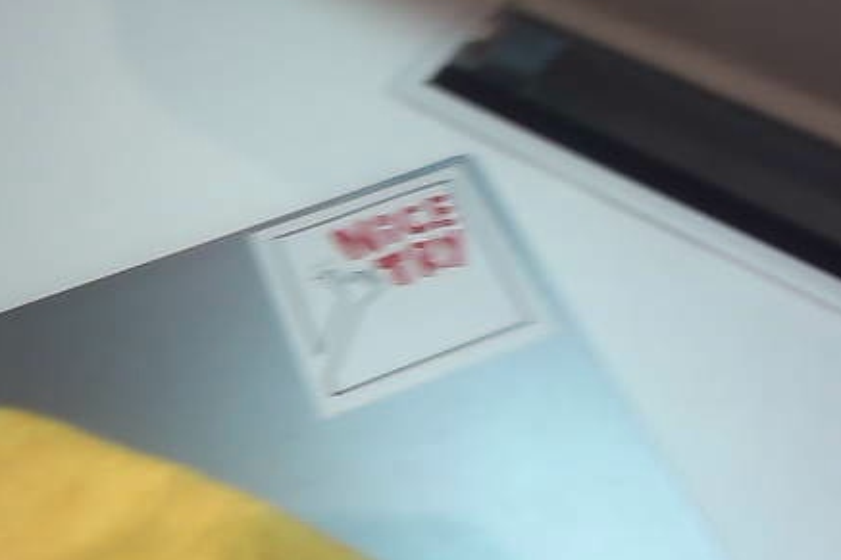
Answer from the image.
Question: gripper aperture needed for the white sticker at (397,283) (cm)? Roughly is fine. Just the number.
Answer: 9

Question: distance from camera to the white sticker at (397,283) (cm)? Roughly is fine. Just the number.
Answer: 33

